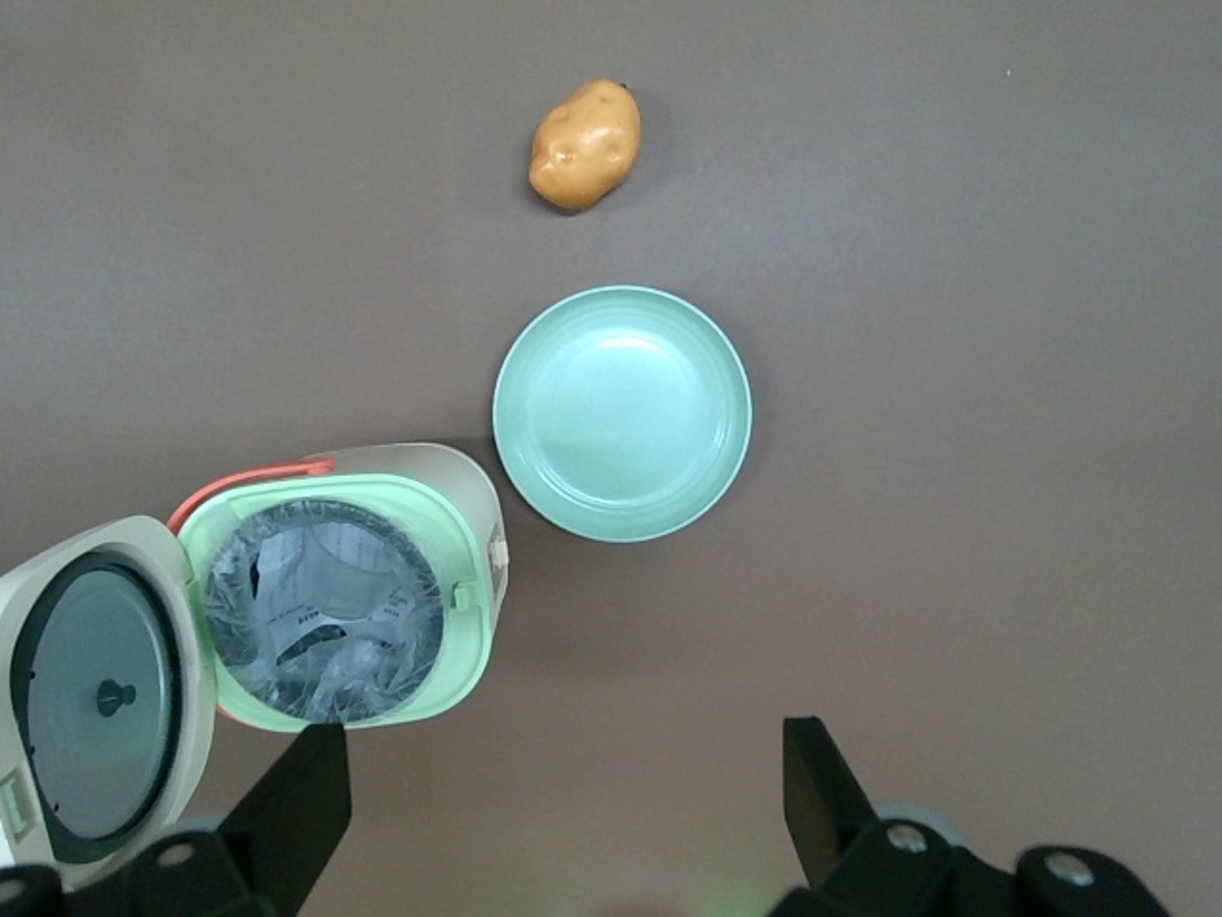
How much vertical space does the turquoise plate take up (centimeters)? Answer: 1.8
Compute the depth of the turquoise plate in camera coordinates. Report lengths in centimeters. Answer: 59.2
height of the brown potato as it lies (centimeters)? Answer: 5.4
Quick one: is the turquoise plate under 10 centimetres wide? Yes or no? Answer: No.
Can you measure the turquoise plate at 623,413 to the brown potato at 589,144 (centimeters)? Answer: 20.2
